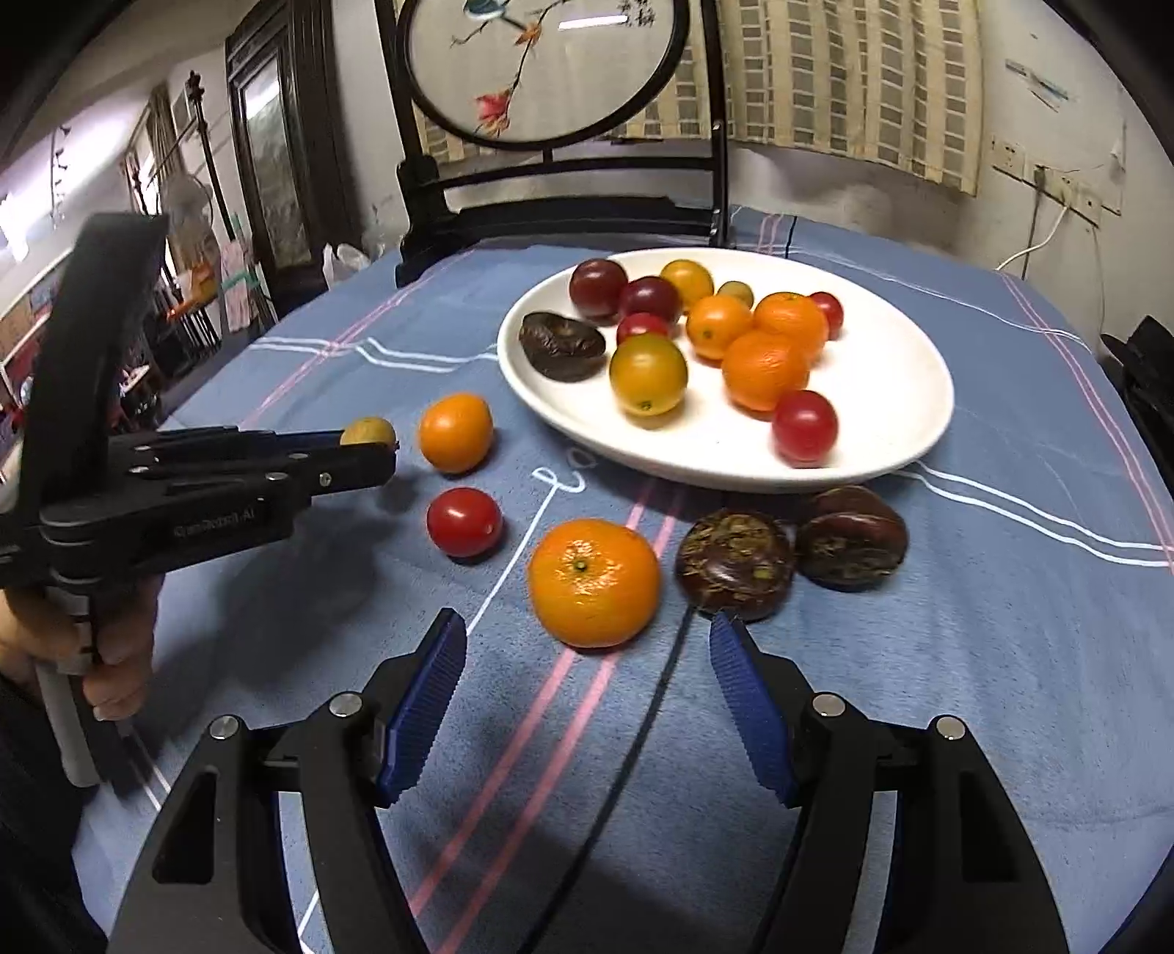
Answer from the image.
**Question:** A curtain drawn sideways across the camera's view hides the red tomato @ column 462, row 518 sooner than the dark fruit @ column 735, row 561. Was it drawn from the right or left?
**Answer:** left

**Question:** If you edit the photo so the red tomato @ column 462, row 518 and the dark fruit @ column 735, row 561 trade places, would the dark fruit @ column 735, row 561 then be on the right or left of the red tomato @ column 462, row 518?
**Answer:** left

**Question:** To drag the white plate @ column 886, row 382 toward the middle of the image, which side of it do you hold, right or left?
**Answer:** left

